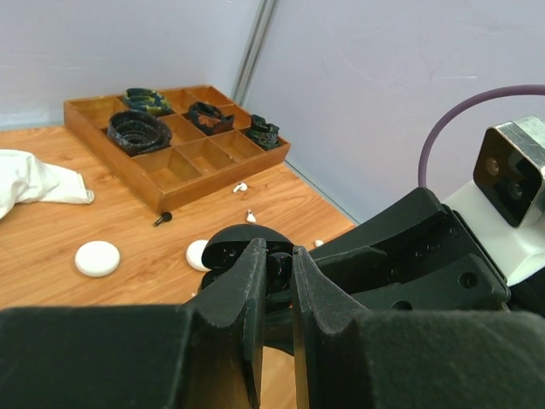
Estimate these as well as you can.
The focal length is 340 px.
i need the depth for pixel [239, 153]
A rough figure will do.
Approx. 0.71 m
What distance separates pixel [515, 182] from the camera? A rough figure will do.
Approx. 0.16 m
Is pixel [519, 105] set back farther from the camera than pixel [117, 336]? Return a boolean.
True
So how far is pixel [67, 112] from pixel [515, 182]? A rough figure will do.
Approx. 0.64 m
Which of pixel [406, 295] and pixel [67, 112] is at the front, depth-wise?
Pixel [406, 295]
What's the depth of pixel [188, 356] in this frame? A rough figure will do.
Approx. 0.04 m
